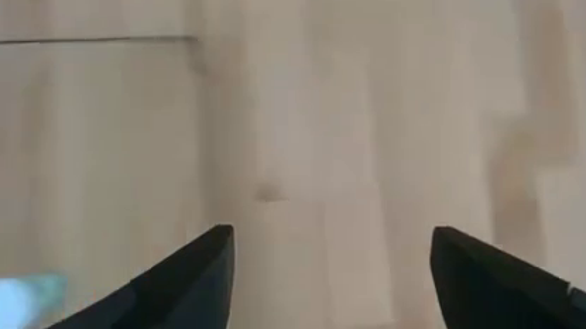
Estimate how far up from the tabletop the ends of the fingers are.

232 millimetres

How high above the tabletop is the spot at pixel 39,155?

46 millimetres

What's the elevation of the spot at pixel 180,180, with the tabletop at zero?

45 millimetres

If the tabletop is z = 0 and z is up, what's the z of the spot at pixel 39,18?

0 millimetres

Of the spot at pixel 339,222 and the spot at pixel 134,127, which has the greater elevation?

the spot at pixel 134,127

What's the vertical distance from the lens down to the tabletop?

339 millimetres

